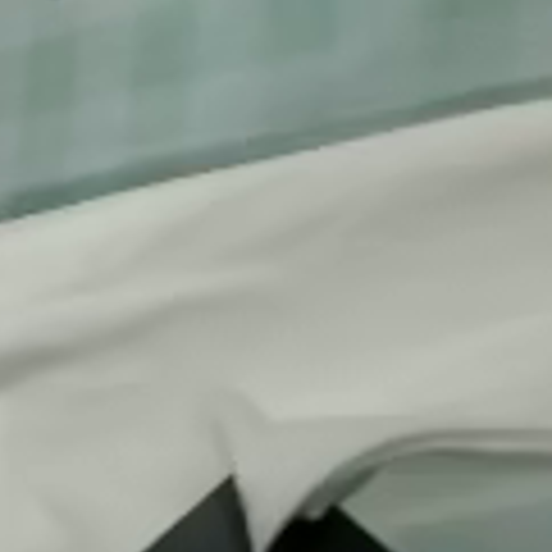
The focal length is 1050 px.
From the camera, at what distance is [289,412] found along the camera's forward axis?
0.39 meters

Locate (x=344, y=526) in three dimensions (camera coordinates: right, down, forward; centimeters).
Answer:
(1.1, 3.9, 16.4)

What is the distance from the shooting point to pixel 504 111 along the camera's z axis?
1.162 ft

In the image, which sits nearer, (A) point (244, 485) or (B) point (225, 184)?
(A) point (244, 485)

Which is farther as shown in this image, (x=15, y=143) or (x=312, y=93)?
(x=15, y=143)

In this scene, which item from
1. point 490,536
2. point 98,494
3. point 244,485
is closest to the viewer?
point 244,485

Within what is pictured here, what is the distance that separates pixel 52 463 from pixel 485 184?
0.22 m

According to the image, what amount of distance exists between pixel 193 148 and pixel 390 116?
0.323 ft

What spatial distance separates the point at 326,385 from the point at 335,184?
0.241 feet

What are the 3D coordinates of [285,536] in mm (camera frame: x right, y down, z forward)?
(1, 41, 165)

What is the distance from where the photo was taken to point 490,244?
0.35 meters

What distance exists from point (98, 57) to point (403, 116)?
17.8cm

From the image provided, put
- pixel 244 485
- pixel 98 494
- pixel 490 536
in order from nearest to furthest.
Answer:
pixel 244 485 → pixel 490 536 → pixel 98 494

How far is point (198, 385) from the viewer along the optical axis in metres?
0.41

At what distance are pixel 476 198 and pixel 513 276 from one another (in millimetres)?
30

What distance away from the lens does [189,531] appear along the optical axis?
16.0cm

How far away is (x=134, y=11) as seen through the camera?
19.24 inches

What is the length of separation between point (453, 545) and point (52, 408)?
0.635 feet

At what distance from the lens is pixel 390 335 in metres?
0.37

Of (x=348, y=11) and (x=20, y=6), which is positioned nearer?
(x=348, y=11)

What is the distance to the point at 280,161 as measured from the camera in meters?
0.40

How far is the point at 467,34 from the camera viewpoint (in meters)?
0.38

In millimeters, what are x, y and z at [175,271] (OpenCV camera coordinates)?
(-41, -2, 424)
